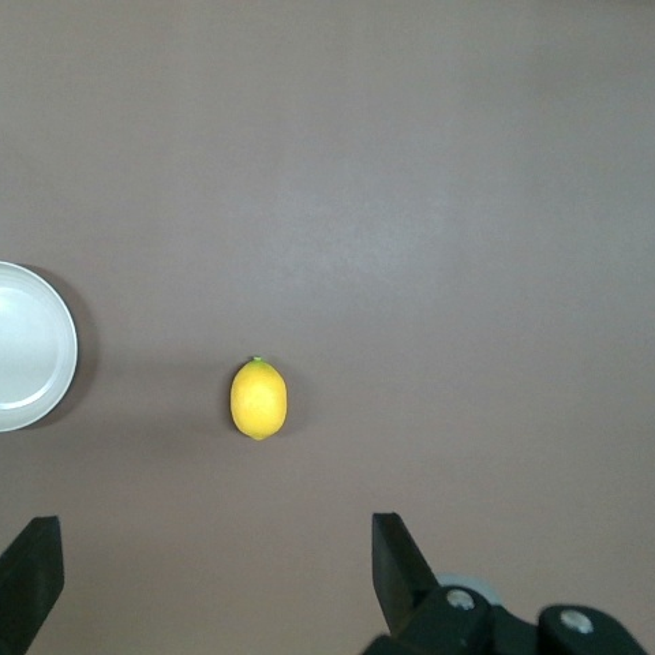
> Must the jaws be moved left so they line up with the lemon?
No.
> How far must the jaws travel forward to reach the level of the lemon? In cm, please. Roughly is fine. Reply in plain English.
About 40 centimeters, forward only.
